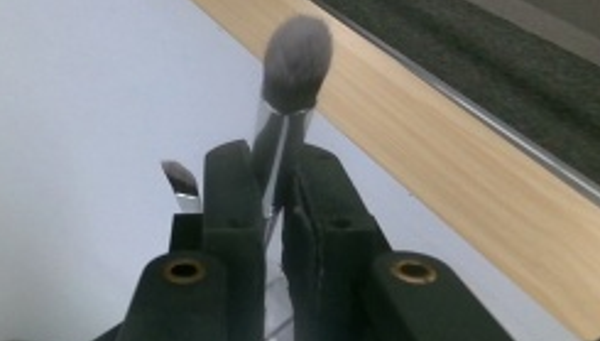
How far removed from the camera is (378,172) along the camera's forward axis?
0.364 metres

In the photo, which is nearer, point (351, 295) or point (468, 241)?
point (351, 295)

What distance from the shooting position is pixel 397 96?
432 mm

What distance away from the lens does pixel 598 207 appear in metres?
0.395

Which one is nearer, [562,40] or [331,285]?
[331,285]

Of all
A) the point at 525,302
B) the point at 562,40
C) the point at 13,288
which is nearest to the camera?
the point at 13,288

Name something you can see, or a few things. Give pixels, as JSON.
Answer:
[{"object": "makeup brush", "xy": [292, 82]}]

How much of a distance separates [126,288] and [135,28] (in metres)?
0.222

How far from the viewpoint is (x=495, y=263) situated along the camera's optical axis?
1.183 ft

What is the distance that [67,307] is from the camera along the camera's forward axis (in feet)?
0.955

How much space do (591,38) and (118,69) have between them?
1.388 m

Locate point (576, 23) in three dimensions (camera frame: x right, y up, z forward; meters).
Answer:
(0.703, 0.381, 1.474)

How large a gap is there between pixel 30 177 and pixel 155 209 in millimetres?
90

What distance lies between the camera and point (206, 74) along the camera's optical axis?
0.397m

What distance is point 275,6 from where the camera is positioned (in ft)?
1.574

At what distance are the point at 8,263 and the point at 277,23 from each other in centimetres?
29.5

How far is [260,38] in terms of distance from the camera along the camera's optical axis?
454mm

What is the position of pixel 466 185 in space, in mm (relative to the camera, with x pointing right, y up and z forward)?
(113, -10, 391)
